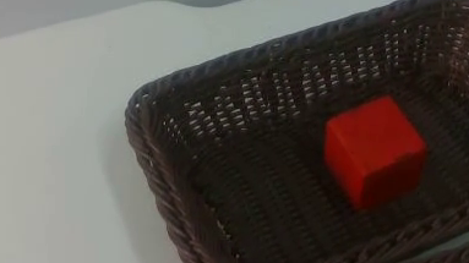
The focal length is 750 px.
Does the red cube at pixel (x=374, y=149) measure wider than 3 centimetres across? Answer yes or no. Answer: yes
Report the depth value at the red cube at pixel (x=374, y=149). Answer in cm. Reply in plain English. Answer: In camera coordinates, the red cube at pixel (x=374, y=149) has a depth of 48.5 centimetres.
